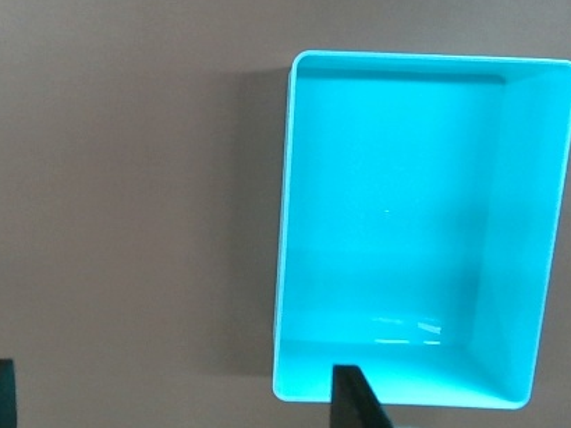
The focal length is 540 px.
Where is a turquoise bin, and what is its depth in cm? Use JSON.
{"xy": [425, 161], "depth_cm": 56.0}
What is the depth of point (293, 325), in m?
0.60
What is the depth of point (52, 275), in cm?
58.8
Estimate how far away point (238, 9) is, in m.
0.53
